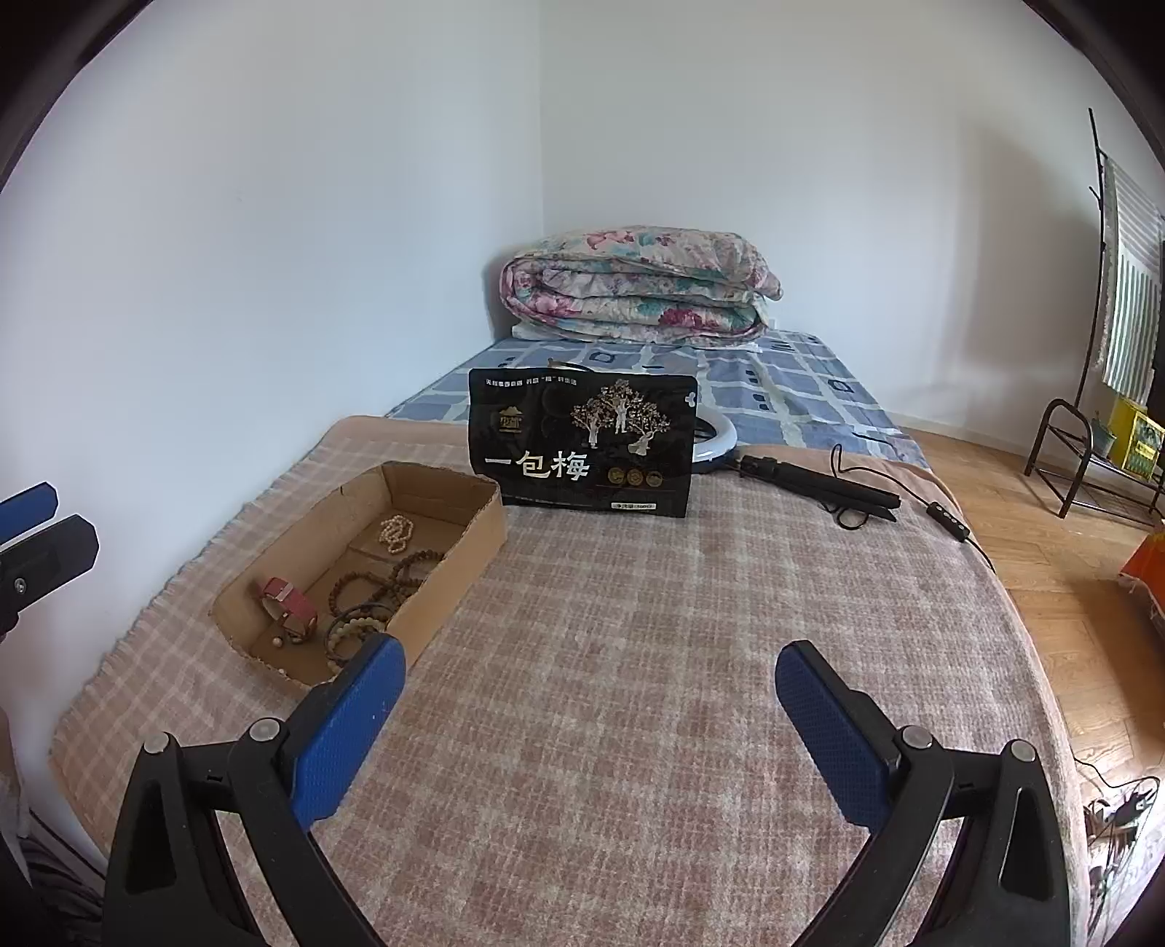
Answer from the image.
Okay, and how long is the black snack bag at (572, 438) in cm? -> 23.3 cm
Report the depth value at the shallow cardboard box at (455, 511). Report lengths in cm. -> 45.4 cm
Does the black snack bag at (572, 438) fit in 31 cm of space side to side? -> yes
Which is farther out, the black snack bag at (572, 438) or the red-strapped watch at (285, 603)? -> the black snack bag
